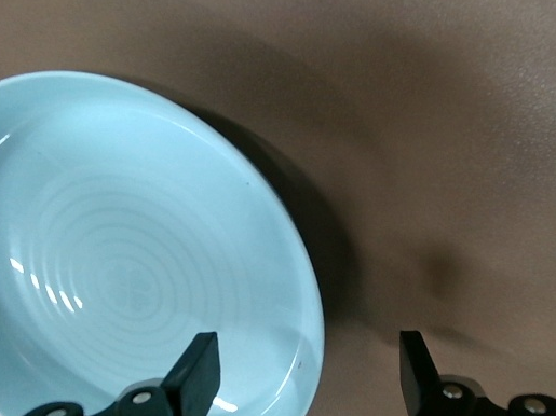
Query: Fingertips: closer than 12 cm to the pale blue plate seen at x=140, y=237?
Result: Yes.
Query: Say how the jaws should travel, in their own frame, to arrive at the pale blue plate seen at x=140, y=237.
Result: Left 7.0 cm, up 4.1 cm, forward 1.5 cm.
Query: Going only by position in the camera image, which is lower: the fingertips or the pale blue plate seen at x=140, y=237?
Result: The fingertips.
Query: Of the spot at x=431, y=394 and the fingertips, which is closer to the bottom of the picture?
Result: The spot at x=431, y=394.
